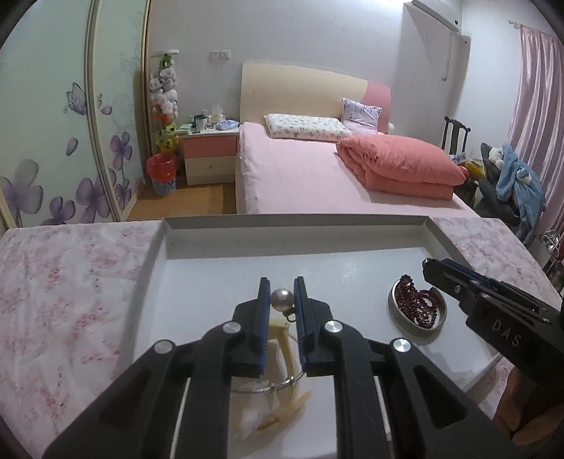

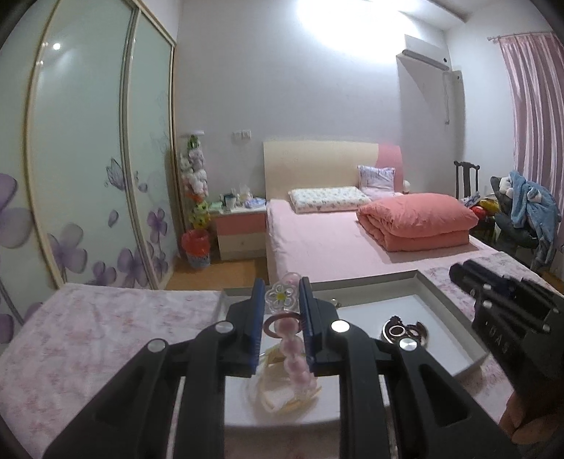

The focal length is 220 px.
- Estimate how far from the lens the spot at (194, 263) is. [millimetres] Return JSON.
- {"answer_mm": 1827}
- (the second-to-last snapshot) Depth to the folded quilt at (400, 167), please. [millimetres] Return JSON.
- {"answer_mm": 951}
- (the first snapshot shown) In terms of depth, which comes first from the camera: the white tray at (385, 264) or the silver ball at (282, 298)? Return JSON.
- {"answer": "silver ball"}
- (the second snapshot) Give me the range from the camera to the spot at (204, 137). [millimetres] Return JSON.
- {"answer_mm": 1927}
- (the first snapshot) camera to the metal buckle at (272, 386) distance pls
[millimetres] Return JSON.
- {"answer_mm": 106}
